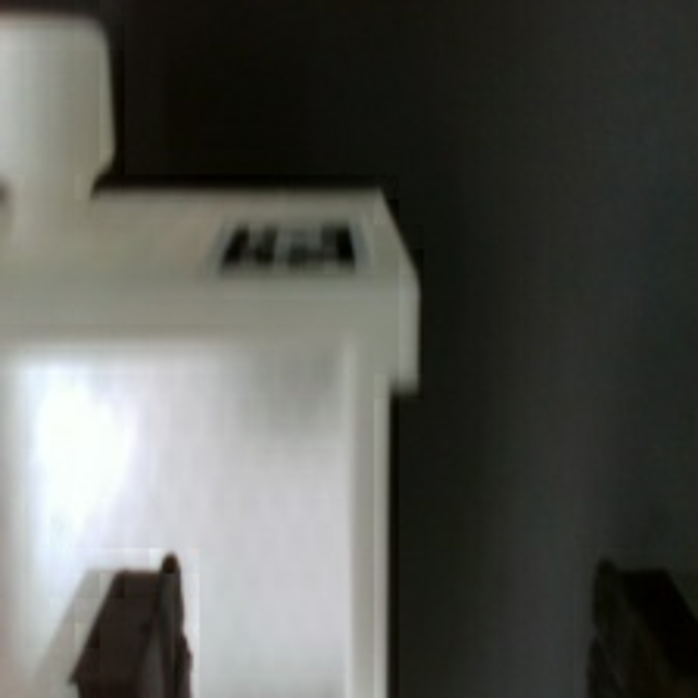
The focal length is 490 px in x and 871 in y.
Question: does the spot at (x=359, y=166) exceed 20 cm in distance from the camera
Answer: no

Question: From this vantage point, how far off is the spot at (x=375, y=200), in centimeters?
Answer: 10.8 cm

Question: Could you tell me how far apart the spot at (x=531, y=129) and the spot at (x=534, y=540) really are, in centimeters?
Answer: 5.7 cm

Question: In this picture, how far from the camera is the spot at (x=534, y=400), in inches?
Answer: 4.7 in

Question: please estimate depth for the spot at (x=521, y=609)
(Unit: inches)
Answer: 5.0 in

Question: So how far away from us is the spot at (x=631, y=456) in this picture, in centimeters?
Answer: 12.2 cm

